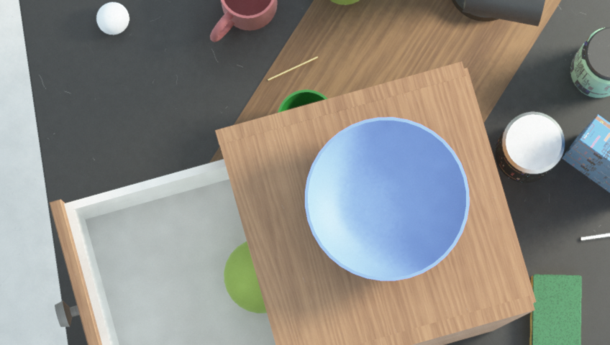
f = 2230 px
Find how much deeper the spot at (x=582, y=238) is than the bowl at (x=387, y=198) in this image. (Unit: feet) Reply in plain English.
It's 1.7 ft deeper.
Give me the depth of the can at (x=529, y=147). (Unit: feet) Reply in plain English.
8.7 ft.
Check whether the distance from the camera to the spot at (x=459, y=73) exceeds 20 ft. Yes or no?
no
depth from camera for the spot at (x=563, y=208)
(Unit: feet) Reply in plain English.
That's 9.0 ft.
depth of the mug at (x=244, y=16)
(Unit: feet) Reply in plain English.
8.8 ft.
What is the distance between the camera and the spot at (x=531, y=255)? (Unit: feet) Reply in plain English.
About 9.0 ft.
Where along the depth axis is the spot at (x=270, y=12), counting from the camera? (Unit: feet) Reply in plain English.
Roughly 8.9 ft.
What is the distance between the camera and the spot at (x=514, y=169)? (Unit: feet) Reply in plain English.
The depth is 8.7 ft.
